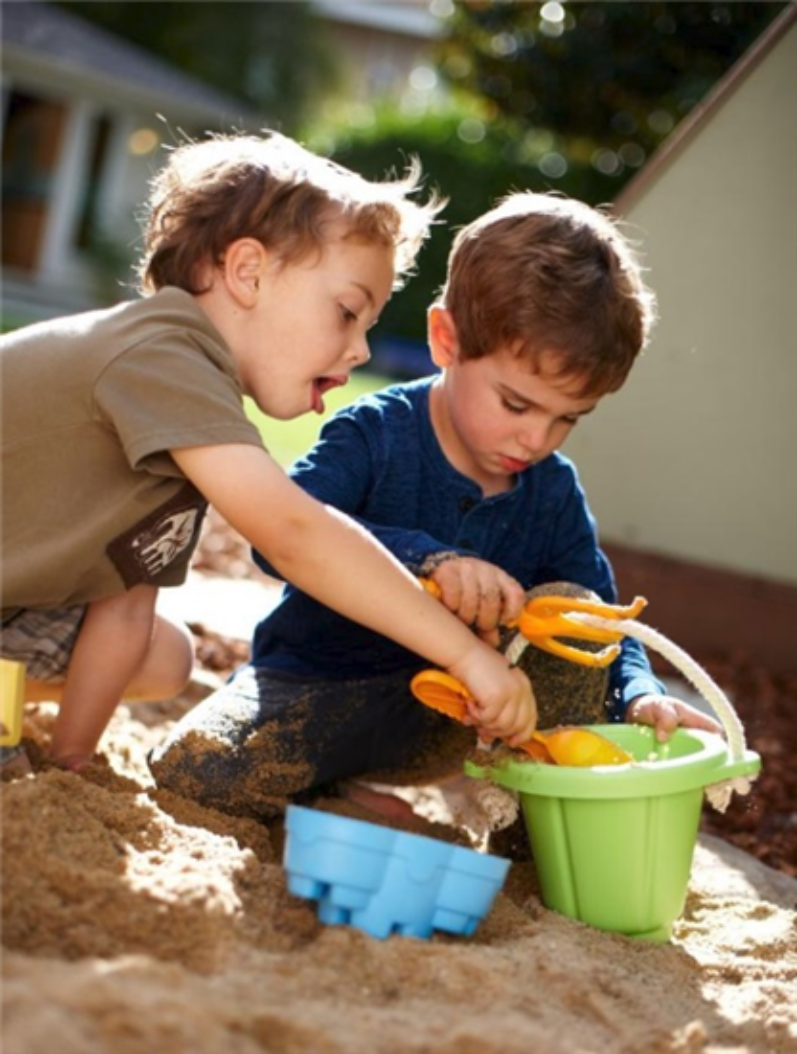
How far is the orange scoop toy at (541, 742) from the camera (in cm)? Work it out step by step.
Opposite edges: (412, 678), (629, 764)
True span ≈ 36.2 cm
Span in the image = √((629 - 412)² + (764 - 678)²) = 233 px
Focal length ≈ 1460 px
Distance from the camera = focal length × true span / span in the image = 1460 × 36.2 / 233 = 226.8 cm
